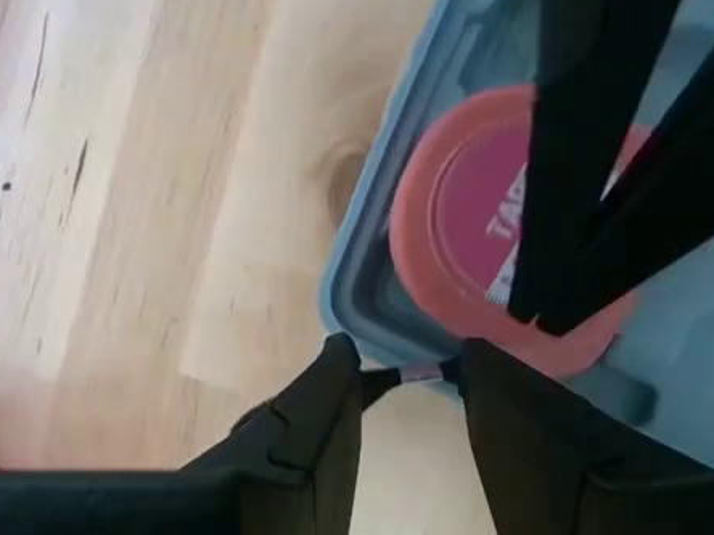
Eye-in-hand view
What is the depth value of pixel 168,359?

Looks like 17.6 cm.

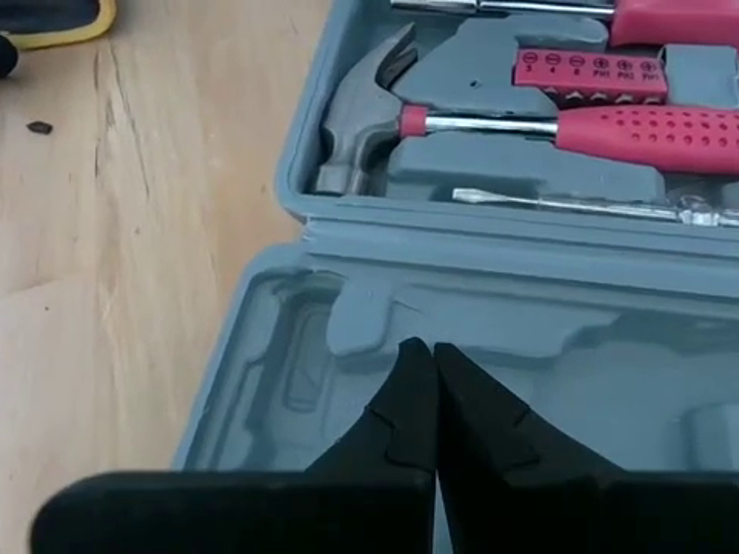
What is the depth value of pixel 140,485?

Looks like 3.5 cm.

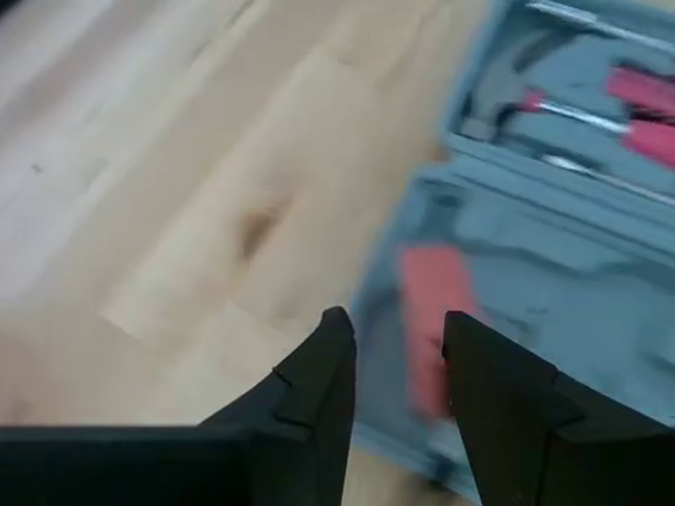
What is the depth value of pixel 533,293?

Looks like 19.5 cm.

